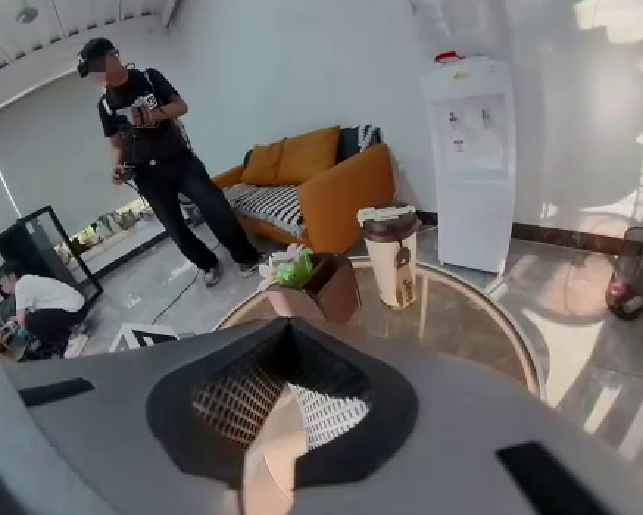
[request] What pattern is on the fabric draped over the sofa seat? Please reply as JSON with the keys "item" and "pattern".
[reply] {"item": "fabric on the sofa seat", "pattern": "black and white stripes"}
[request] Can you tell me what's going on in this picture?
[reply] A gripper camera looks over a round glass table holding a lidded cup and a small potted plant, with a standing person wearing a headset, a sofa, a white water dispenser and a crouching person in the room beyond.
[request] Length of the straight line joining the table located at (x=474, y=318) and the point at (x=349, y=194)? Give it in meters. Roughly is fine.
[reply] From the table located at (x=474, y=318) to the point at (x=349, y=194) it is 0.8m.
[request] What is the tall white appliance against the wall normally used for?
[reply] It is normally used to dispense drinking water.
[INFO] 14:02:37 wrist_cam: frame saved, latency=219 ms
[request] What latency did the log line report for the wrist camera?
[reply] 219 ms
